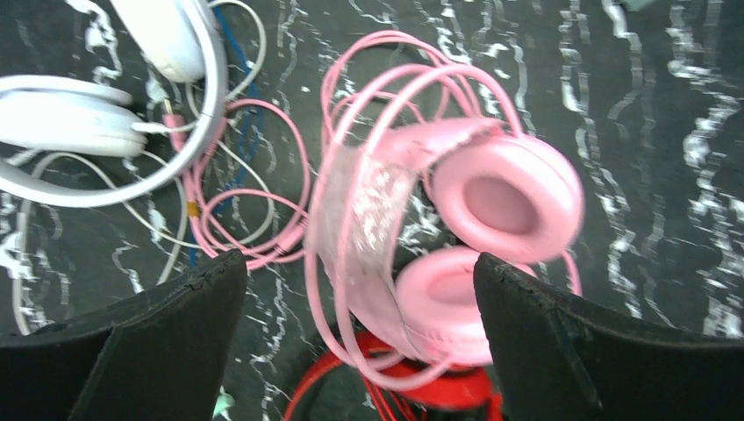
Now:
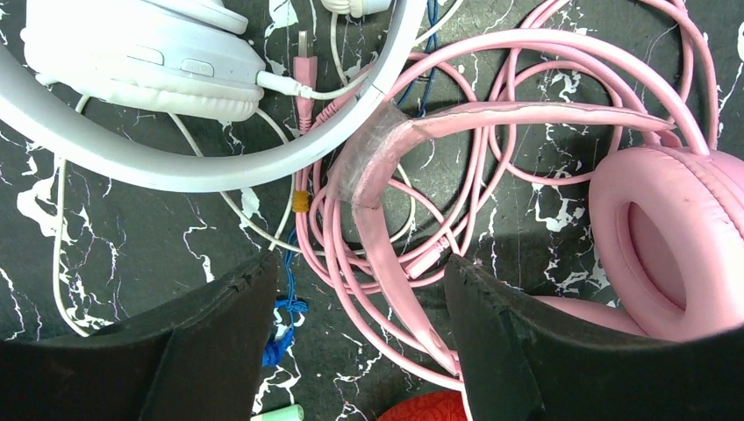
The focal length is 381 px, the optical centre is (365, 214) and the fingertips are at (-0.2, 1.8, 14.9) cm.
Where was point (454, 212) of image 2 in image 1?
[302, 200]
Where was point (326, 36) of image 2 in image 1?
[187, 101]
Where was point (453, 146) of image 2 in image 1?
[284, 151]
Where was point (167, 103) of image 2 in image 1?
[71, 143]
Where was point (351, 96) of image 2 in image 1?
[195, 124]
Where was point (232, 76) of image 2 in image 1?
[114, 125]
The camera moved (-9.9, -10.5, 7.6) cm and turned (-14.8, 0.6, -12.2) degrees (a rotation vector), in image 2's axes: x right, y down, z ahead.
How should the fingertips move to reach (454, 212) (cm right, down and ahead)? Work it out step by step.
In image 1: (302, 200)
Lens distortion: small
Without the rotation = (302, 200) rotated by (14.8, -0.6, 12.2) degrees = (310, 84)
Parallax in x = 310 - 454 = -144 px
Pixels from centre = 310 - 365 = -55 px
Depth = (focal length × move right - pixels from centre × move ahead) / parallax = (381 × (-9.9) - (-55) × 7.6) / (-144) = (-3771.9 - (-418)) / (-144) = -3353.9 / (-144) = 23.3 cm
Right of the camera = (x - centre x) × depth / focal length = (454 - 365) × 23.3 / 381 = 5.4 cm
Down from the camera = (y - centre y) × depth / focal length = (212 - 214) × 23.3 / 381 = -0.1 cm
Offset = (right, down, depth) - fingertips = (5.4, -0.1, 23.3) - (-0.2, 1.8, 14.9) = (5.6, -1.9, 8.4) cm
If I closed now, would that point be between the fingertips? no
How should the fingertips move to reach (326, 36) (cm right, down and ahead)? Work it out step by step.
In image 1: (187, 101)
Lens distortion: small
Without the rotation = (187, 101) rotated by (14.8, -0.6, 12.2) degrees = (201, -61)
Parallax in x = 201 - 326 = -125 px
Pixels from centre = 201 - 365 = -164 px
Depth = (focal length × move right - pixels from centre × move ahead) / parallax = (381 × (-9.9) - (-164) × 7.6) / (-125) = (-3771.9 - (-1246.4)) / (-125) = -2525.5 / (-125) = 20.2 cm
Right of the camera = (x - centre x) × depth / focal length = (326 - 365) × 20.2 / 381 = -2.1 cm
Down from the camera = (y - centre y) × depth / focal length = (36 - 214) × 20.2 / 381 = -9.4 cm
Offset = (right, down, depth) - fingertips = (-2.1, -9.4, 20.2) - (-0.2, 1.8, 14.9) = (-1.9, -11.2, 5.3) cm
If I closed now, would that point be between the fingertips? no
